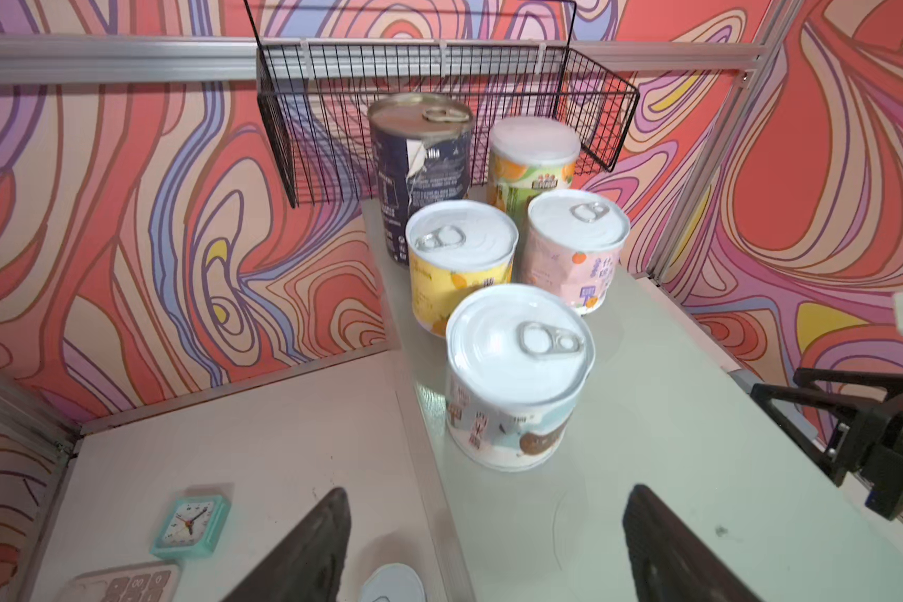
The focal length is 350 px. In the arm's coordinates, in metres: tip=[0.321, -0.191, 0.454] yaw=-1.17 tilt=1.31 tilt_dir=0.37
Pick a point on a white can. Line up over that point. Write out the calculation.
White can: pixel (516, 375)
Where the gripper would land: (464, 598)
Offset right in the picture ≈ 0.019 m
Offset up in the picture ≈ 0.067 m
Picture right, in the arm's axes = (cos(yaw), sin(yaw)) = (cos(-1.17), sin(-1.17)) = (0.390, -0.921)
Picture up, in the arm's axes = (-sin(yaw), cos(yaw)) = (0.921, 0.390)
Move = offset right * picture right + offset up * picture up = 0.019 * (0.390, -0.921) + 0.067 * (0.921, 0.390) = (0.069, 0.009) m
Goal = tip + move = (0.321, -0.191) + (0.069, 0.009) = (0.390, -0.182) m
Length of the move = sqrt(0.069^2 + 0.009^2) = 0.070 m
Already lined up (within 0.02 m)? 0.070 >= 0.02, so no
